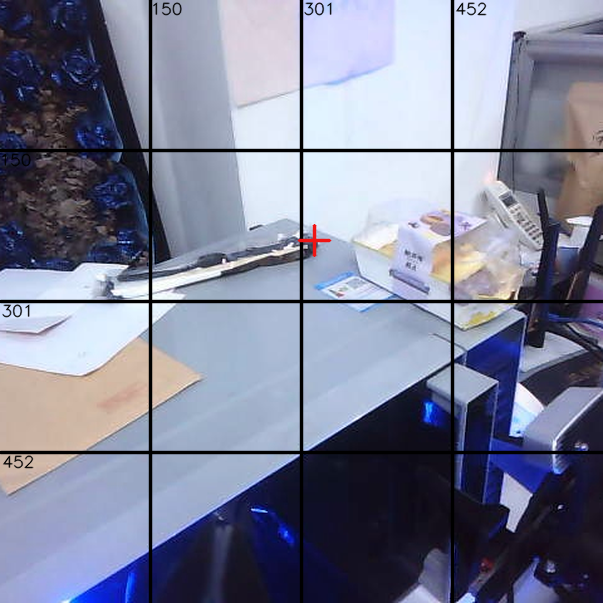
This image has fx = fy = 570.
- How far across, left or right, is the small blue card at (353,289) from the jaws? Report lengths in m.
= 0.074 right
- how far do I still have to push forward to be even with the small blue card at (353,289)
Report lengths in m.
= 0.394
